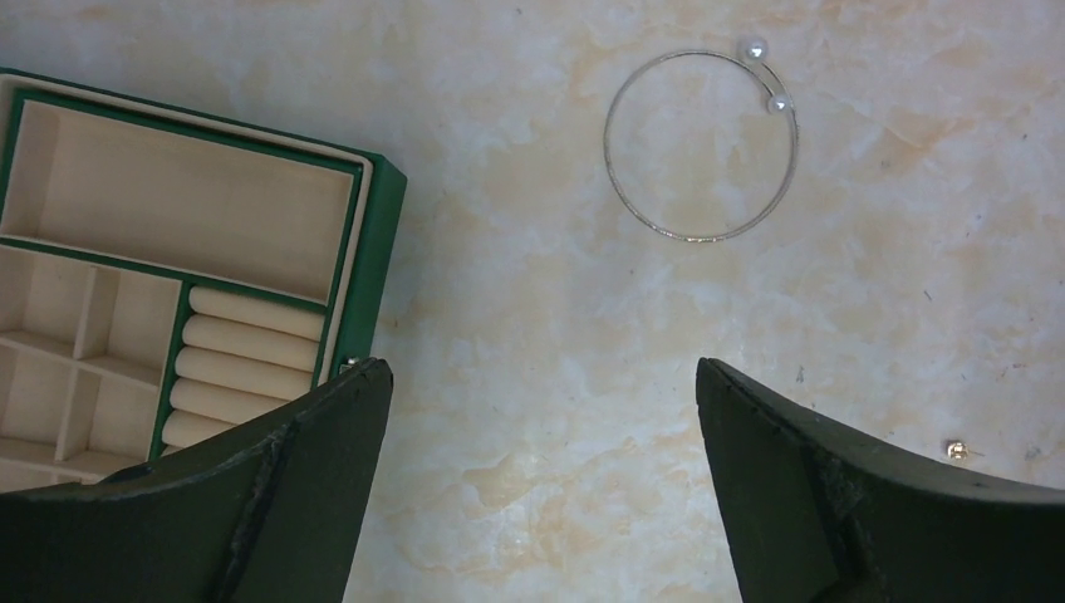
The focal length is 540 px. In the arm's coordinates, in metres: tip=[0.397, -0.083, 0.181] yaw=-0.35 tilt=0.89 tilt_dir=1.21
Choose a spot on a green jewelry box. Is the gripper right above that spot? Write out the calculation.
Green jewelry box: at (197, 226)
Spot straight below the gripper: (535, 340)
Offset right in the picture ≈ -0.156 m
Offset up in the picture ≈ 0.054 m
Picture right, in the arm's axes = (cos(yaw), sin(yaw)) = (cos(-0.35), sin(-0.35)) = (0.939, -0.343)
Picture up, in the arm's axes = (-sin(yaw), cos(yaw)) = (0.343, 0.939)
Move = offset right · picture right + offset up · picture up = -0.156 · (0.939, -0.343) + 0.054 · (0.343, 0.939) = (-0.128, 0.104) m
Goal = tip + move = (0.397, -0.083) + (-0.128, 0.104) = (0.269, 0.021) m
Length of the move = √((-0.128)² + 0.104²) = 0.165 m
Lined up (within 0.02 m)? 0.165 ≥ 0.02, so no
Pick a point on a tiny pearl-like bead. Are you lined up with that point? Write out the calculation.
Tiny pearl-like bead: at (752, 43)
Spot straight below the gripper: (535, 340)
Offset right in the picture ≈ 0.124 m
Offset up in the picture ≈ 0.172 m
Picture right, in the arm's axes = (cos(yaw), sin(yaw)) = (cos(-0.35), sin(-0.35)) = (0.939, -0.343)
Picture up, in the arm's axes = (-sin(yaw), cos(yaw)) = (0.343, 0.939)
Move = offset right · picture right + offset up · picture up = 0.124 · (0.939, -0.343) + 0.172 · (0.343, 0.939) = (0.175, 0.119) m
Goal = tip + move = (0.397, -0.083) + (0.175, 0.119) = (0.572, 0.036) m
Length of the move = √(0.175² + 0.119²) = 0.212 m
Lined up (within 0.02 m)? 0.212 ≥ 0.02, so no
